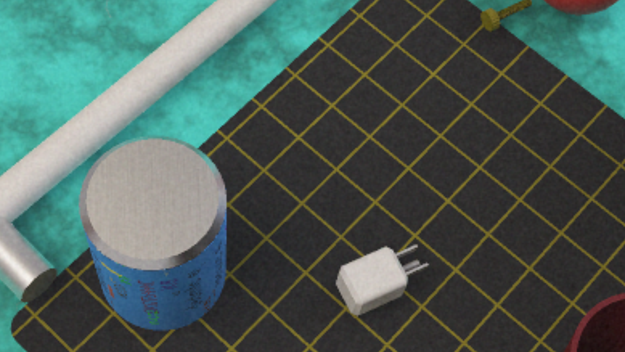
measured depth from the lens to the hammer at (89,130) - 63.5 cm
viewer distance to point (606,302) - 53.9 cm
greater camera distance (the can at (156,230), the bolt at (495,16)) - The bolt
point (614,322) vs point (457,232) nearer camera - Point (614,322)
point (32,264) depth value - 59.4 cm
